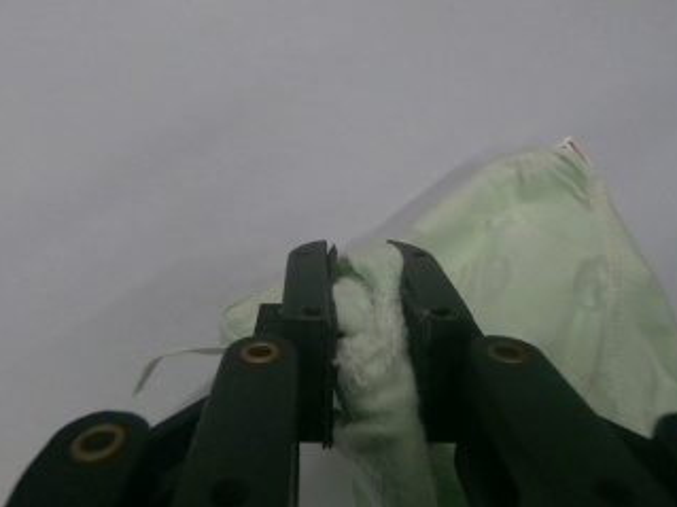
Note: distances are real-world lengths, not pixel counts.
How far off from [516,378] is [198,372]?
0.369 feet

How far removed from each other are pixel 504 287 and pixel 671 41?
20.0 cm

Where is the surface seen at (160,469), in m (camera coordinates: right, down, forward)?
(-0.024, 0.029, 0.060)

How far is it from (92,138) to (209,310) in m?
0.092

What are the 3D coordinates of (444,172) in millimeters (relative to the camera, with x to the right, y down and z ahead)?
(45, -34, 199)

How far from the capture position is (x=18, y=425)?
0.445 feet

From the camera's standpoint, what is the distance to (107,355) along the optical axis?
148 mm

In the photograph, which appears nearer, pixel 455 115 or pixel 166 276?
pixel 166 276

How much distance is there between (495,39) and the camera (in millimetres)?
241

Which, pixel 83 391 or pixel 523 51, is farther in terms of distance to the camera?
pixel 523 51

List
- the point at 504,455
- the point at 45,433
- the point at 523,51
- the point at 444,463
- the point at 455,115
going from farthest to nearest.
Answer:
1. the point at 523,51
2. the point at 455,115
3. the point at 45,433
4. the point at 444,463
5. the point at 504,455

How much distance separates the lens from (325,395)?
78mm

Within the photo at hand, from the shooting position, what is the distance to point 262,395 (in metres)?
0.061

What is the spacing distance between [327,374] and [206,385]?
0.085m

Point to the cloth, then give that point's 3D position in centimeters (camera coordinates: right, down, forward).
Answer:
[542, 264], at (7.0, 0.4, 16.2)

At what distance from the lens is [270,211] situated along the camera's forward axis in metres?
0.180

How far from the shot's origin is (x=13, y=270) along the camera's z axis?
0.157 m

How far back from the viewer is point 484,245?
169mm
